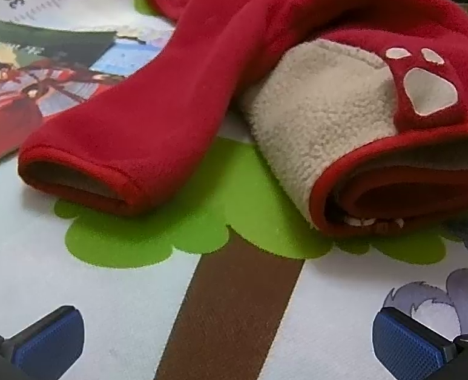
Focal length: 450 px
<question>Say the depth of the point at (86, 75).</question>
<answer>14.1 inches</answer>
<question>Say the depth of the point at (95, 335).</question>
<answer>6.6 inches</answer>
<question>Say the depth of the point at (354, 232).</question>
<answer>8.6 inches</answer>
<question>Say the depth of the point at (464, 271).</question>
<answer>8.5 inches</answer>
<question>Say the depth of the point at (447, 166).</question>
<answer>7.7 inches</answer>
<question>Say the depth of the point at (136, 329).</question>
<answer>6.7 inches</answer>
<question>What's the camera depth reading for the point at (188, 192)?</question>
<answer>9.8 inches</answer>
